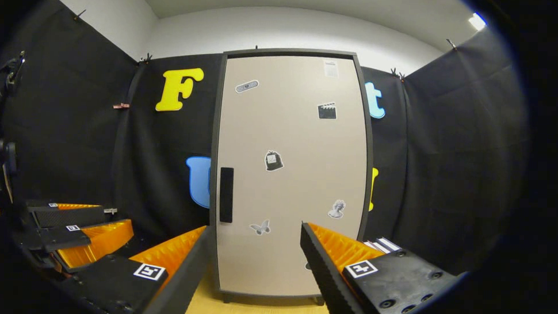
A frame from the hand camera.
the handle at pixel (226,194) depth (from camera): 38.0 cm
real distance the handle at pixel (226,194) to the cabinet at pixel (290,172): 14.8 cm
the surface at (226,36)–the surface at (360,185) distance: 132.8 cm
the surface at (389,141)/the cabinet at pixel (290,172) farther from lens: the surface at (389,141)
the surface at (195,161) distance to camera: 83.4 cm
